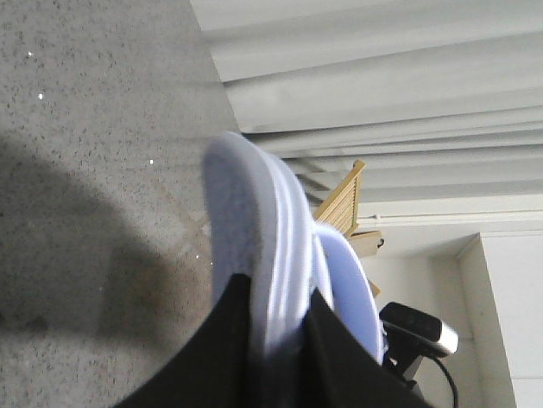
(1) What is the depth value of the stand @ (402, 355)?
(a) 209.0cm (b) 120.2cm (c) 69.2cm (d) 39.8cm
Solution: (d)
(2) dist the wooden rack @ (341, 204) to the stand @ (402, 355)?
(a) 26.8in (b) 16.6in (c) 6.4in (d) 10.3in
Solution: (a)
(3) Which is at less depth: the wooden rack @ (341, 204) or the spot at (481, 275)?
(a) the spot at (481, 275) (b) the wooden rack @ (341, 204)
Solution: (b)
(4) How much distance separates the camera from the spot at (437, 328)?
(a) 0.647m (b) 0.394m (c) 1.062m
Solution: (b)
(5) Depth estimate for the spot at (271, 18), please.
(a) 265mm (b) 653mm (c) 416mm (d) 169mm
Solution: (b)
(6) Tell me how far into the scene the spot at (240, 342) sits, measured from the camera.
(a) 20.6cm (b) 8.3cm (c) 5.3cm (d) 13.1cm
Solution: (b)
